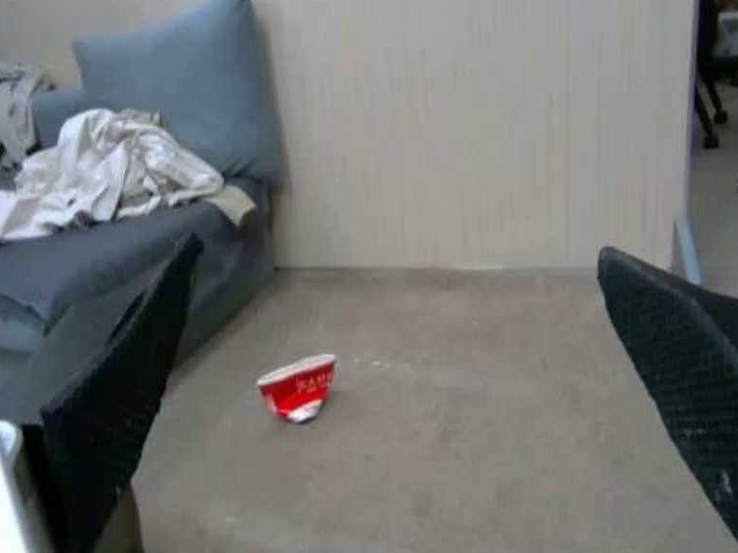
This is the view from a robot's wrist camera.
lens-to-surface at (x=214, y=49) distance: 51.4 inches
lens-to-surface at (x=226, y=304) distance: 52.0 inches
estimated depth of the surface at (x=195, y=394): 42.9 inches
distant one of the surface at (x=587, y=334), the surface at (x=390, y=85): the surface at (x=390, y=85)
